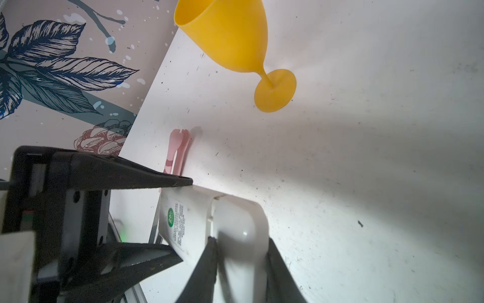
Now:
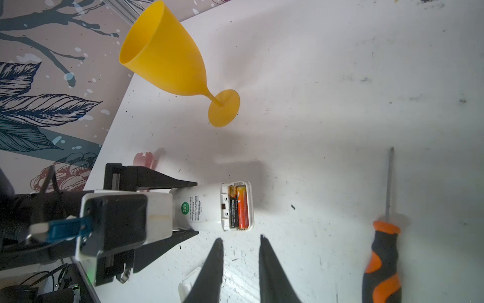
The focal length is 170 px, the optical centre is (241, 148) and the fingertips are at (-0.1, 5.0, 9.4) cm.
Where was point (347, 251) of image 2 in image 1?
[438, 296]
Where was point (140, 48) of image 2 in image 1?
[202, 9]
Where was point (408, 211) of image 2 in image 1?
out of view
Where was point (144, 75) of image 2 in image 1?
[199, 42]
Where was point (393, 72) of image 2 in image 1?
out of view
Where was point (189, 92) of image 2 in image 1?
[243, 68]
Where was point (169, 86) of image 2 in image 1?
[223, 58]
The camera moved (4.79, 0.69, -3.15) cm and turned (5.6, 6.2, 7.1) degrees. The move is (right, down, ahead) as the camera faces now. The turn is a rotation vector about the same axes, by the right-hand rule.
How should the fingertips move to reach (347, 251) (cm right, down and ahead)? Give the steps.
Match in image 1: (438, 296)
Lens distortion: small
With the camera's turn undone = (438, 296) rotated by (-5.6, -6.2, -7.1) degrees = (429, 283)
Shift in x = 429 − 347 = 82 px
Pixels from centre = 429 − 241 = 188 px
Depth = (focal length × move right − pixels from centre × move ahead) ÷ shift = (170 × 4.79 − 188 × (-3.15)) ÷ 82 = (814.3 − (-592.2)) ÷ 82 = 1406.5 ÷ 82 = 17.2 cm
Right of the camera ≈ 10.8 cm
Down from the camera ≈ 9.8 cm
From the fingertips = (right, down, depth) − fingertips = (10.8, 9.8, 17.2) − (-0.1, 5.0, 9.4) = (10.9, 4.8, 7.8) cm
Between the fingers? no
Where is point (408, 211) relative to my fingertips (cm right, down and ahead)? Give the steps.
Match in image 1: out of view, so can't triangulate
Depth by eye ≈ 16.0 cm
Right of the camera ≈ 15.8 cm
Down from the camera ≈ 5.6 cm
From the fingertips = (right, down, depth) − fingertips = (15.8, 5.6, 16.0) − (-0.1, 5.0, 9.4) = (15.9, 0.6, 6.6) cm
Between the fingers? no
